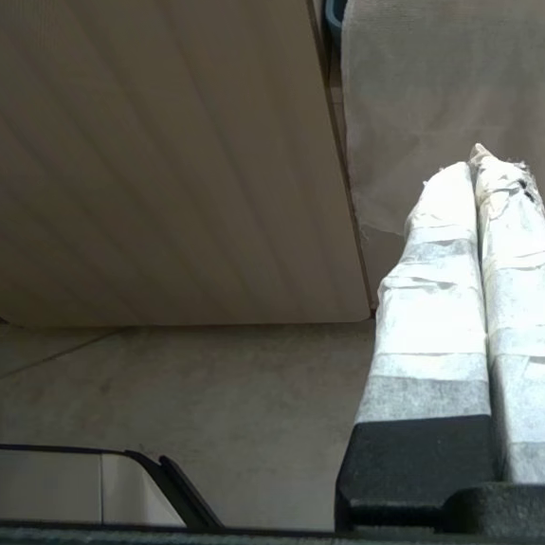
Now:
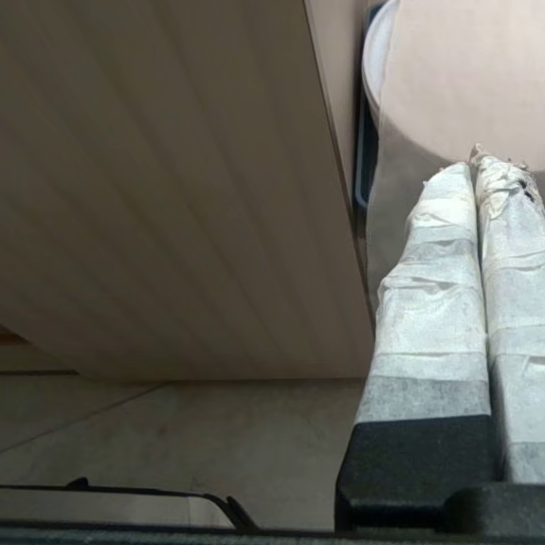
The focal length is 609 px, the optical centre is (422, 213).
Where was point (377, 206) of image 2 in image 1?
[356, 21]
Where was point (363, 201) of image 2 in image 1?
[336, 20]
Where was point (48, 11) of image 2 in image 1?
out of view
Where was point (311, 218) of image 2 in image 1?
[257, 31]
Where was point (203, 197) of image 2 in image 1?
out of view
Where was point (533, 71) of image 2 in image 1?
out of view
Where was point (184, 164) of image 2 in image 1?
out of view
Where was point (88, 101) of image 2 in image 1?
out of view
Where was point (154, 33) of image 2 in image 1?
out of view
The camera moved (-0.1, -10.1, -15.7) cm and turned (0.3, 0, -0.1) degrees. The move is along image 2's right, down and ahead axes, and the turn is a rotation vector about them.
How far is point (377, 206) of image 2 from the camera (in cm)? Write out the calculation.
Match in image 1: (356, 21)
Lens distortion: small
With the camera's turn undone = (356, 21) rotated by (-0.3, 0, 0.1) degrees = (356, 24)
Parallax in y = 24 - 206 = -182 px
Pixels from centre = 24 - 213 = -189 px
Depth = (focal length · move down - pixels from centre · move ahead) / parallax = (609 · (-10.1) - (-189) · (-15.7)) / (-182) = (-6150.9 - 2967.3) / (-182) = -9118.2 / (-182) = 50.1 cm
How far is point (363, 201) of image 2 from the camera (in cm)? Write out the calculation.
Match in image 1: (336, 20)
Lens distortion: small
With the camera's turn undone = (336, 20) rotated by (-0.3, 0, 0.1) degrees = (336, 23)
Parallax in y = 23 - 201 = -178 px
Pixels from centre = 23 - 213 = -190 px
Depth = (focal length · move down - pixels from centre · move ahead) / parallax = (609 · (-10.1) - (-190) · (-15.7)) / (-178) = (-6150.9 - 2983) / (-178) = -9133.9 / (-178) = 51.3 cm
